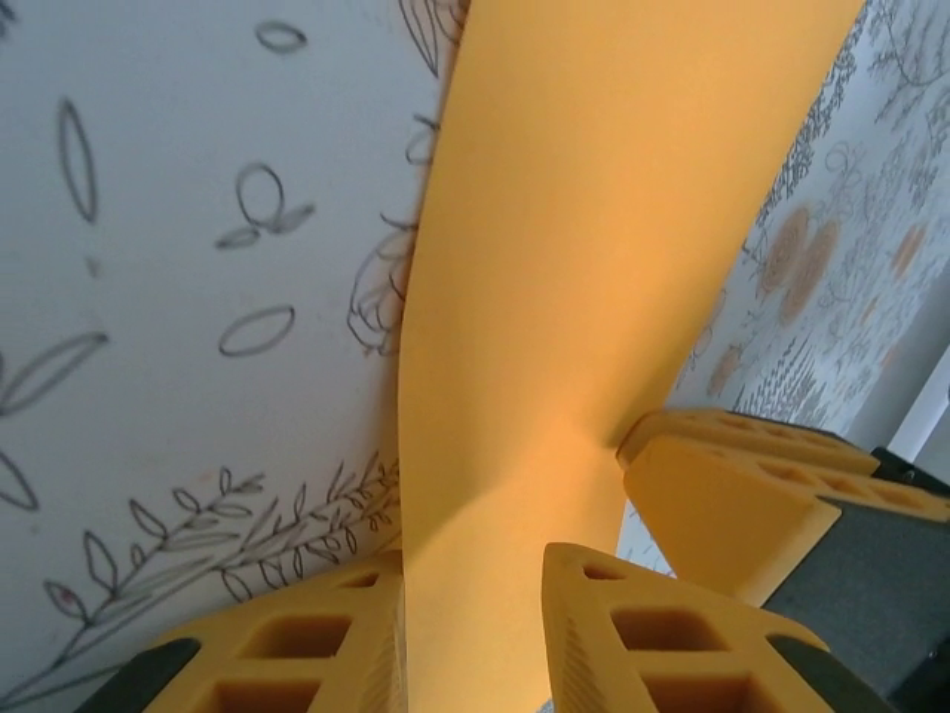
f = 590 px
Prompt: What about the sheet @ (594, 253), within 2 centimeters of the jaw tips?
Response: No.

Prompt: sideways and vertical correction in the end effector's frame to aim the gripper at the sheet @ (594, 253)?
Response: Right 1.9 centimeters and up 4.5 centimeters.

